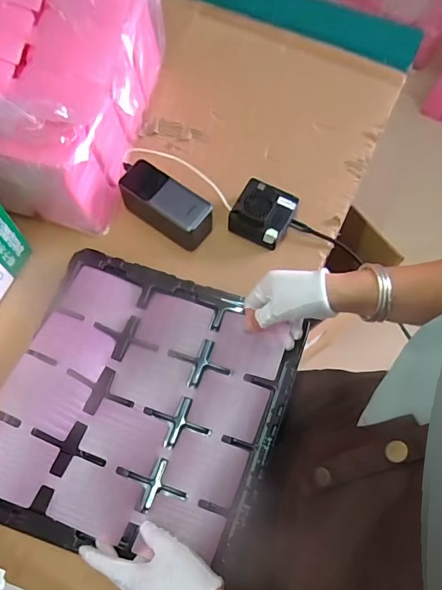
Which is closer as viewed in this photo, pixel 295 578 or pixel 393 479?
pixel 393 479

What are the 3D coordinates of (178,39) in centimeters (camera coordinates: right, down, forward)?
(-7.4, -39.0, 80.8)

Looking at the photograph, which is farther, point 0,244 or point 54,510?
point 0,244

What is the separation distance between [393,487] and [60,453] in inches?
13.48

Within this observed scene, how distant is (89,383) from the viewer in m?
0.483

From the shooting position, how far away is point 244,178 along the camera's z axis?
2.240 feet

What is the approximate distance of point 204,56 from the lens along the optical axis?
0.812 meters

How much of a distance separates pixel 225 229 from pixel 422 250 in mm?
1612

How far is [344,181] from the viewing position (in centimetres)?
68.4

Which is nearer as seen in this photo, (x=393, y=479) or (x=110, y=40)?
(x=393, y=479)

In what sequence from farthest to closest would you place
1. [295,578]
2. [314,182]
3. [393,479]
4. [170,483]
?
[314,182]
[170,483]
[295,578]
[393,479]

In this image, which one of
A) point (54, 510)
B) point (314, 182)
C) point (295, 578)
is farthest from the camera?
point (314, 182)

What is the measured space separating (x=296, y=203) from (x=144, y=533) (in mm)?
475

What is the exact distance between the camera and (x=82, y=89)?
55.4 cm

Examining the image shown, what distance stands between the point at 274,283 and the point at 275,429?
0.174 meters

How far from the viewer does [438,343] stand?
0.314 m

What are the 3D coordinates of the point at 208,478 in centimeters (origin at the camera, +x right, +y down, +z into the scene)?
(-1.4, 22.3, 44.8)

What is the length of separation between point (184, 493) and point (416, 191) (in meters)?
1.823

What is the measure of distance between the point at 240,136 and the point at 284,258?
0.689 feet

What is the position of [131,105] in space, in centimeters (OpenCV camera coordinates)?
(-10.3, -19.4, 52.8)

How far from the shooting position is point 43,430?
1.413 ft

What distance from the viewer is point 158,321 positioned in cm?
55.5

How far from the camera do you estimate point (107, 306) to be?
1.840ft
